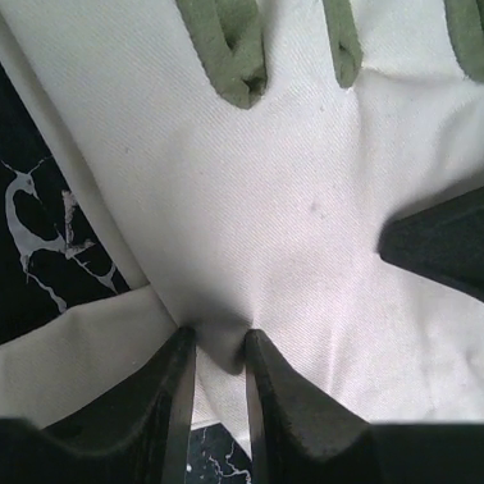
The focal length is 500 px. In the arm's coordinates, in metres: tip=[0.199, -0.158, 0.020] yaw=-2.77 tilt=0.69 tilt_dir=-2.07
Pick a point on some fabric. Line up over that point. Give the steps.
Fabric: pixel (251, 213)
Spot straight below the gripper: (218, 338)
Offset right in the picture ~ 0.005 m
Offset up in the picture ~ 0.041 m
Picture right, in the arm's axes = (cos(yaw), sin(yaw)) = (cos(-2.77), sin(-2.77)) = (-0.932, -0.363)
Picture up, in the arm's axes = (-sin(yaw), cos(yaw)) = (0.363, -0.932)
Move = offset right * picture right + offset up * picture up = 0.005 * (-0.932, -0.363) + 0.041 * (0.363, -0.932) = (0.010, -0.040) m
Target = tip + move = (0.199, -0.158) + (0.010, -0.040) = (0.209, -0.198) m
Distance to move = sqrt(0.010**2 + (-0.040)**2) = 0.041 m
Lined up already (within 0.02 m)? 0.041 >= 0.02, so no
